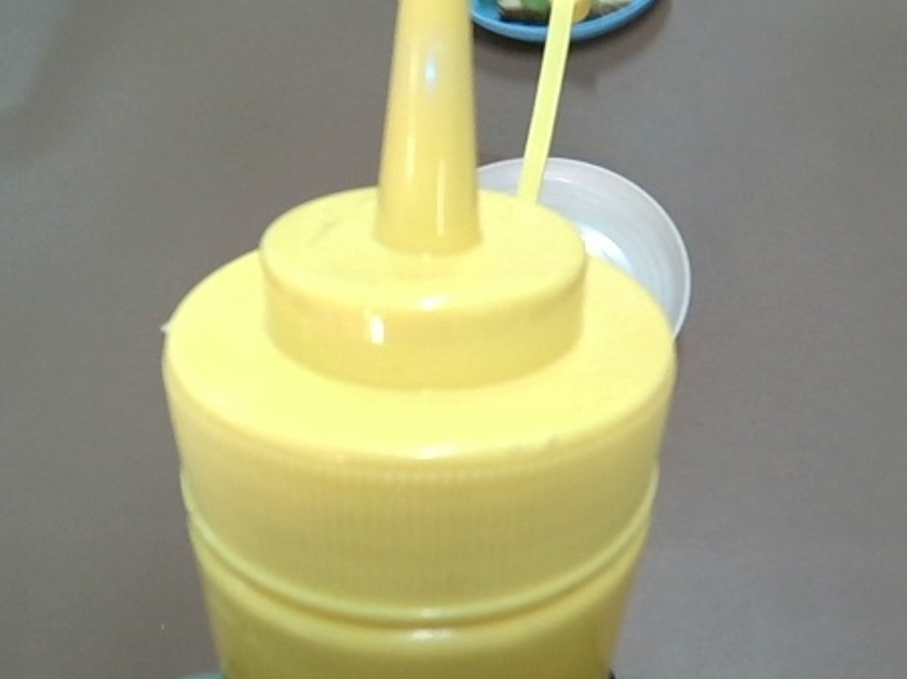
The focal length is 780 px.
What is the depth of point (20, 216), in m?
0.599
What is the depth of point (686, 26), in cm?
62.0
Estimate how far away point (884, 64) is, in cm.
57.9
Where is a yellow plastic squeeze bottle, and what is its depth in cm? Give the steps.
Pixel: (420, 396)
Endpoints: (168, 392), (670, 392)
Apparent size = 670 - 168 = 502 px
True size ~ 4.7 cm
Depth = focal length * true size / apparent size = 780 * 4.7 / 502 = 7.3 cm
